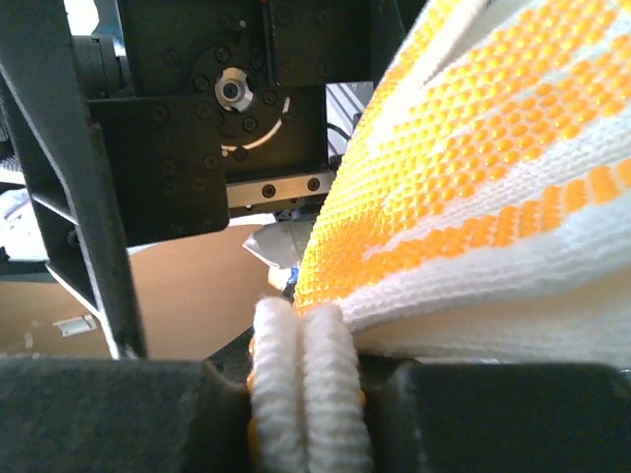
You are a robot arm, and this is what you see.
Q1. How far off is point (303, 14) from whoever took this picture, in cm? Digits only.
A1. 14

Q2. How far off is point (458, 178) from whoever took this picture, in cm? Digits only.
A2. 9

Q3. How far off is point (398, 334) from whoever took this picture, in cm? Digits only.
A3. 9

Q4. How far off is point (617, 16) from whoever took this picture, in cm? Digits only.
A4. 8

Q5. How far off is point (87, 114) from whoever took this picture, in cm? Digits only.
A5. 9

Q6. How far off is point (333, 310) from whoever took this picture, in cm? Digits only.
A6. 9

